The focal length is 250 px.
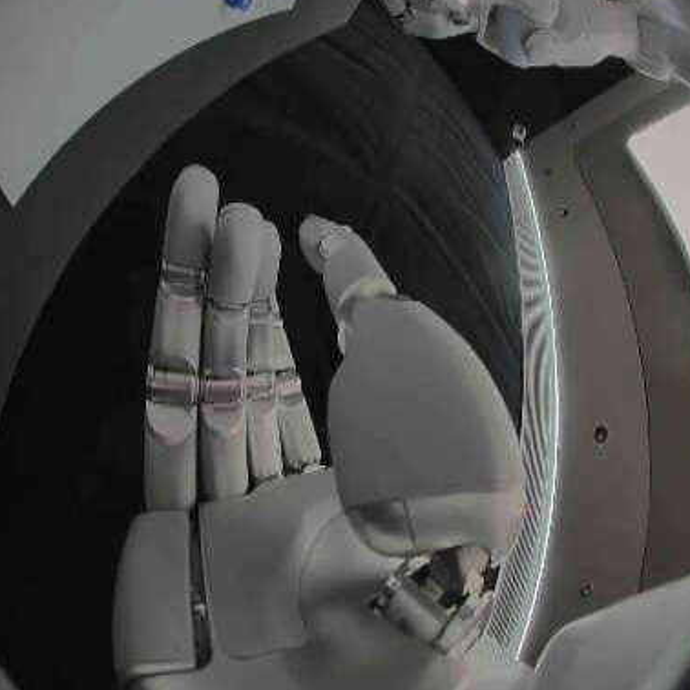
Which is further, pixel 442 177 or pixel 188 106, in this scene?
pixel 442 177

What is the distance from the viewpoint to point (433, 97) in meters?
1.257

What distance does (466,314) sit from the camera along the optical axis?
0.896 meters

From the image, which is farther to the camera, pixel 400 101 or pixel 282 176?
pixel 400 101

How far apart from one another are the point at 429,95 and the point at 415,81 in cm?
13.4

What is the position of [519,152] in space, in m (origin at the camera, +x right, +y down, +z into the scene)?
(1.954, -1.636, 2.005)

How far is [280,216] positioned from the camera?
0.525 m

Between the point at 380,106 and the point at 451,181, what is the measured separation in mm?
469

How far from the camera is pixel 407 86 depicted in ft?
3.527

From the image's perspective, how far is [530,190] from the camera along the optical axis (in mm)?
1756

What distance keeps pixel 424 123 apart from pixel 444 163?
0.697 ft

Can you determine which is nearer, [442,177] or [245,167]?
[245,167]

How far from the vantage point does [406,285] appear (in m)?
0.729

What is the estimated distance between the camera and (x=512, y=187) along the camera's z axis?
6.143 ft

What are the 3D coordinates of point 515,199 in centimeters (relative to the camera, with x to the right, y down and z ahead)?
(156.3, -101.3, 178.3)

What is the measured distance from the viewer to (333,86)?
72.3 cm

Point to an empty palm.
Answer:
(285, 439)

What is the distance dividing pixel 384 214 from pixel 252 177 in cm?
42.0
